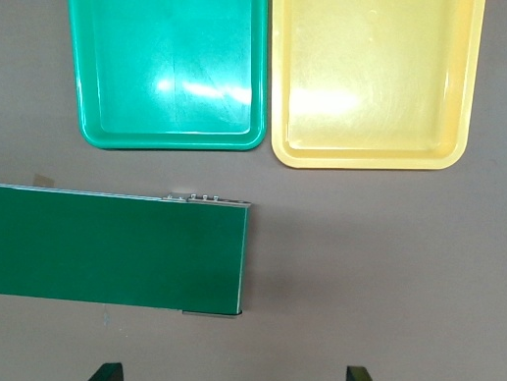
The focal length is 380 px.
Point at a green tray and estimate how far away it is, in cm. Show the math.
Pixel: (173, 71)
Edges: (76, 74), (266, 74)
Size in the image = 266 - 76 = 190 px
Actual size ≈ 25.1 cm
Distance from the camera = focal length · actual size / size in the image = 380 · 25.1 / 190 = 50.2 cm
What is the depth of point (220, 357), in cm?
61.6
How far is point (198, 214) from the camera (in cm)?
49.1
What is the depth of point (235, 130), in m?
0.532
